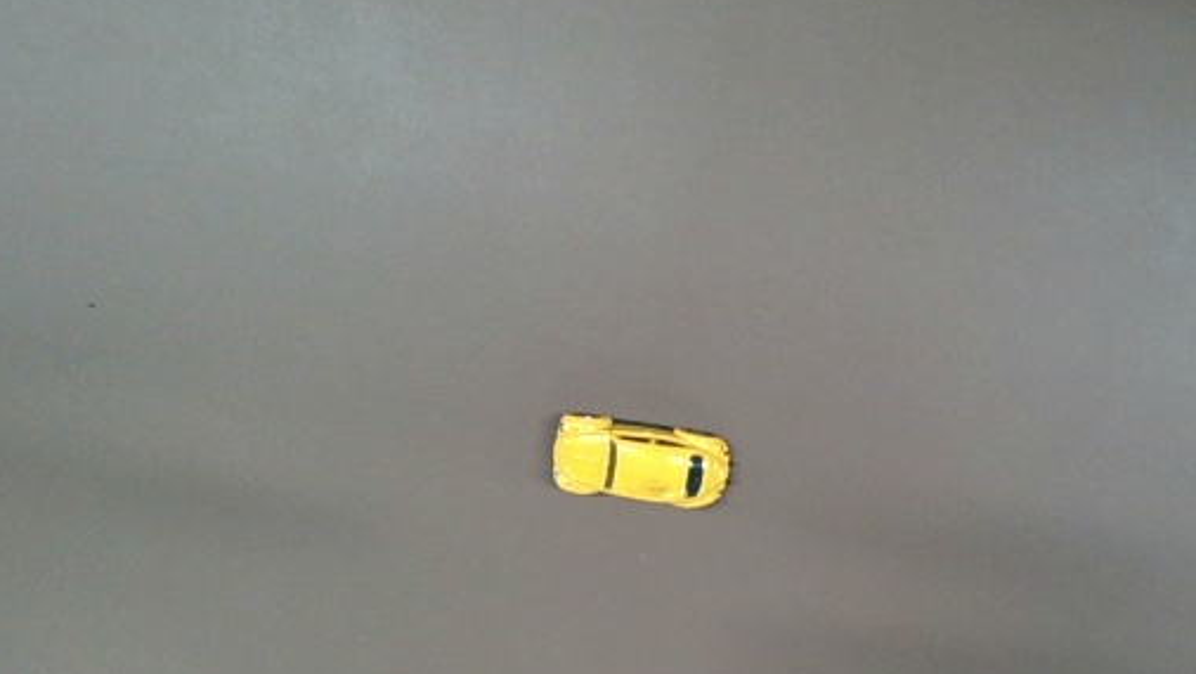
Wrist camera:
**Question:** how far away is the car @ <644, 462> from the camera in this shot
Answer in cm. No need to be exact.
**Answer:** 54 centimeters

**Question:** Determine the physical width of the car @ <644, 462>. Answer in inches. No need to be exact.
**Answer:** 2 inches

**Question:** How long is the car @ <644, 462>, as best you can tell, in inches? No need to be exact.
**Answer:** 4 inches

